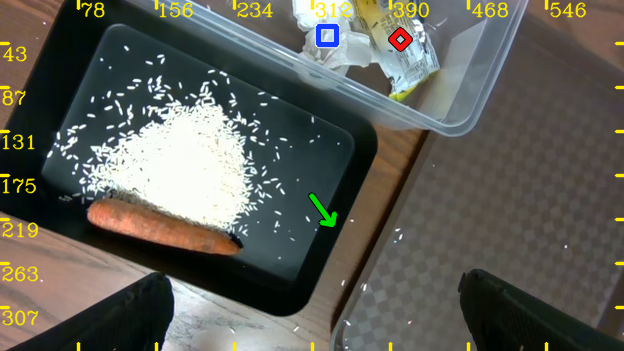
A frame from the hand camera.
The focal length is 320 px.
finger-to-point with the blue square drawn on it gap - 22.5cm
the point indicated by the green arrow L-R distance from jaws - right: 1.7cm
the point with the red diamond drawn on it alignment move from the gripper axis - right: 7.7cm / up: 5.8cm
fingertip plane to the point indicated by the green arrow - 18.0cm
